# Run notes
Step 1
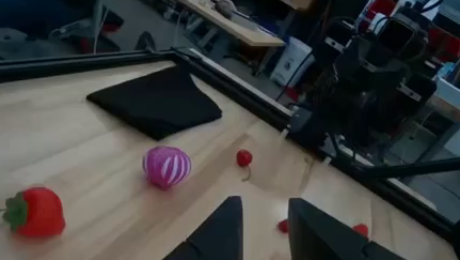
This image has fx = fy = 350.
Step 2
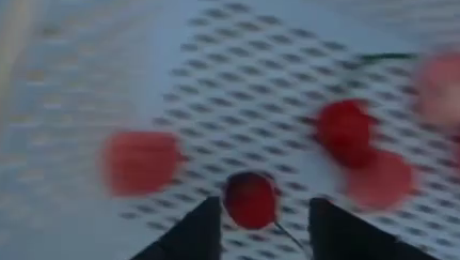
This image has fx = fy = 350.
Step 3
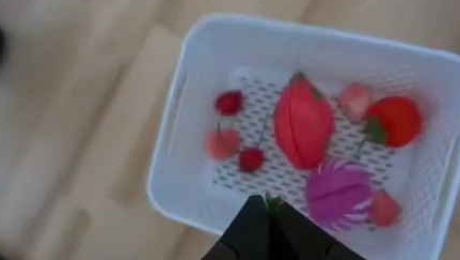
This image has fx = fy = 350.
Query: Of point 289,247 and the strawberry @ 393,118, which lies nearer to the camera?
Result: Point 289,247.
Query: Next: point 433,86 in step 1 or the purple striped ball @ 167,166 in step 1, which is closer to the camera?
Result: That's the purple striped ball @ 167,166 in step 1.
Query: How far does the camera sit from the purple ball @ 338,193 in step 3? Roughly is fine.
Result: I'd say 10 inches.
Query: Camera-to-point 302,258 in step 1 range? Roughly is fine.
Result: About 3 inches.
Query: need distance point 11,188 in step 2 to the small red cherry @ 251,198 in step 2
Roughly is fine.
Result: About 4 inches.
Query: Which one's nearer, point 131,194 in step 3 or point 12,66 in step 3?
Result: I'd say point 131,194 in step 3.
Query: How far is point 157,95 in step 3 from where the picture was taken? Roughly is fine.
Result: Maybe 14 inches.
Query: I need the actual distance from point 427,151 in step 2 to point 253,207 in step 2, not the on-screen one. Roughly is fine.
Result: They're about 3 inches apart.
